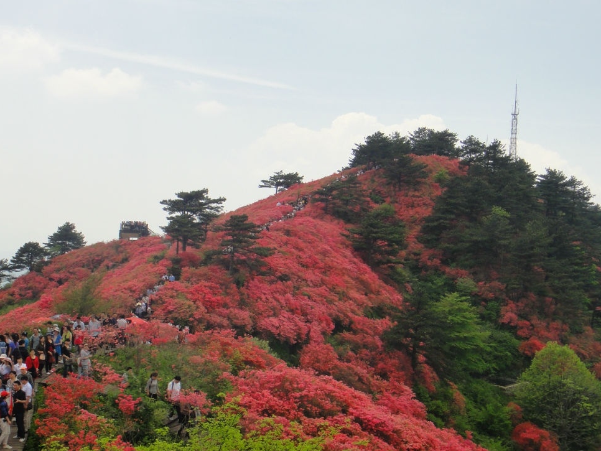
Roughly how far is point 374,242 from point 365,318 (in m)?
9.33

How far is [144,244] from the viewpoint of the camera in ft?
135

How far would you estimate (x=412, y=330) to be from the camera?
24.3 metres

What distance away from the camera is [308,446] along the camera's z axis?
1024cm

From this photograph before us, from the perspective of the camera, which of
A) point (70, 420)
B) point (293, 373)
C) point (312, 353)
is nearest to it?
point (70, 420)

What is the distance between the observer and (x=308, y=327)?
81.0 feet

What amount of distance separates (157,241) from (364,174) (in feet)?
72.0

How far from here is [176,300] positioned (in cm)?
2255

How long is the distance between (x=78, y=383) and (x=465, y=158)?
48698 mm

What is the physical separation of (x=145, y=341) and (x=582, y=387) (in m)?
19.7

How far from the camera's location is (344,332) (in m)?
25.7

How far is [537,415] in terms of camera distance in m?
24.2

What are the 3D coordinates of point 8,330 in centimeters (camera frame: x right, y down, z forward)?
(-1150, 414, 1905)

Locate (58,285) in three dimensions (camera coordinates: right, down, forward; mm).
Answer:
(-18232, 4494, 36744)

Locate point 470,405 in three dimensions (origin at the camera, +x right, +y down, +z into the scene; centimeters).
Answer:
(854, 910, 2563)

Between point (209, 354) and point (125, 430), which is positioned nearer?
point (125, 430)

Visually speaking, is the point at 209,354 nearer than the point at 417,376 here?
Yes

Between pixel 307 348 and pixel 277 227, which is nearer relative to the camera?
pixel 307 348

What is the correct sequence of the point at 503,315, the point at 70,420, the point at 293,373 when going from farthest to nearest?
the point at 503,315
the point at 293,373
the point at 70,420

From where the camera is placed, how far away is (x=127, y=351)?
58.1ft

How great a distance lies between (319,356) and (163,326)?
6819 mm

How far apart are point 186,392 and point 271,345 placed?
944 centimetres

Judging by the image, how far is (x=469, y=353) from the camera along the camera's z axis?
28.2 metres
